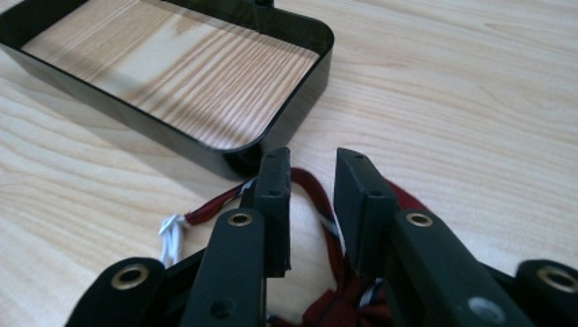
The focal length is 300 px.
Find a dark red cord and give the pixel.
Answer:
(310, 185)

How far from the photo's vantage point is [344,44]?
0.650 feet

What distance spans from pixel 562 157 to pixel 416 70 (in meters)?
0.087

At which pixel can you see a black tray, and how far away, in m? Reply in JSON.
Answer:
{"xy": [293, 112], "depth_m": 0.146}

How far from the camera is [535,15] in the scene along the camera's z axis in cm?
20.3

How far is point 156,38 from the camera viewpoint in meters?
0.197

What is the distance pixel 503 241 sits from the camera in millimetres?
128

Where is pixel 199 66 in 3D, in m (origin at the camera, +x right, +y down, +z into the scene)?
(-0.054, -0.060, 0.182)

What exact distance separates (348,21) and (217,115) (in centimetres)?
12.0

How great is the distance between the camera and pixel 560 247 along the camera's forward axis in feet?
0.413

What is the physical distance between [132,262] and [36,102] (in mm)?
189

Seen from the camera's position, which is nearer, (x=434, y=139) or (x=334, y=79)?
(x=434, y=139)

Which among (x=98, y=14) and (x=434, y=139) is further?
(x=98, y=14)

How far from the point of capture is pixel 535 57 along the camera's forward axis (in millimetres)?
183

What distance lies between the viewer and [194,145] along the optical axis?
129mm

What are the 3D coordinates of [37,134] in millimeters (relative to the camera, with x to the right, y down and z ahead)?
(-148, -17, 173)

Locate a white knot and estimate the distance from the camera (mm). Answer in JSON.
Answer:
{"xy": [172, 232], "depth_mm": 137}

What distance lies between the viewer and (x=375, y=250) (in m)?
0.077

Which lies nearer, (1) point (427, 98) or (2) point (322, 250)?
(2) point (322, 250)

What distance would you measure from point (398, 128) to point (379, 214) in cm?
9.9
